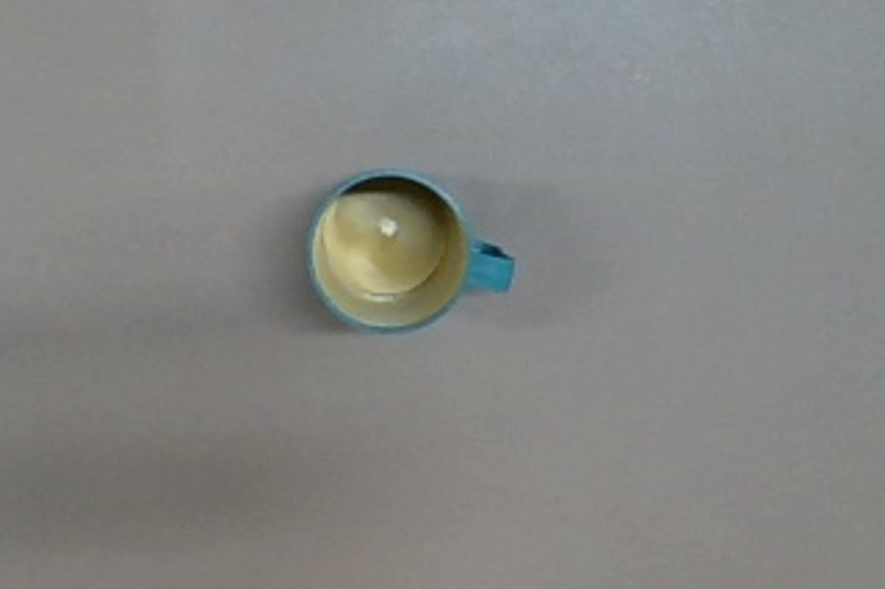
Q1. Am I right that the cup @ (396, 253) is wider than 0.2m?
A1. No

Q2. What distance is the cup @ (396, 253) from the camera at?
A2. 0.626m

